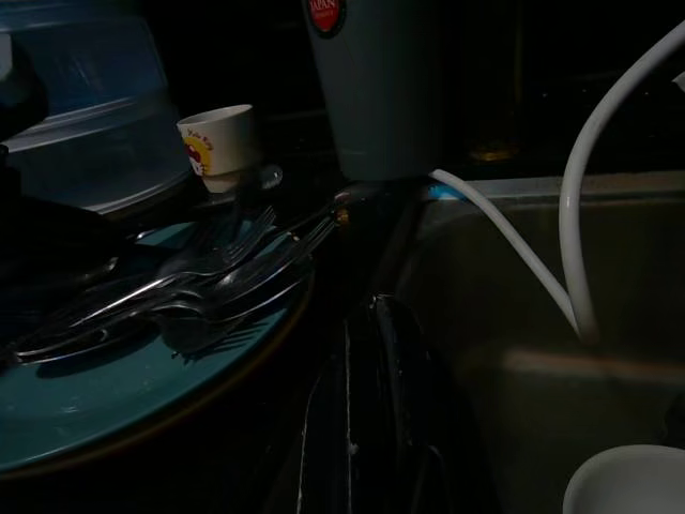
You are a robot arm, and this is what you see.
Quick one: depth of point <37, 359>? 21.2 centimetres or so.
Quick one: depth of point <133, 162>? 47.5 centimetres or so.
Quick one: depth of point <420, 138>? 39.4 centimetres or so.
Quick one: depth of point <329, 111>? 41.9 centimetres or so.
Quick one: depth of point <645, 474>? 31.1 centimetres or so.
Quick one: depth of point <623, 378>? 40.6 centimetres or so.
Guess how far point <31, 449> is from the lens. 15.6 centimetres from the camera.
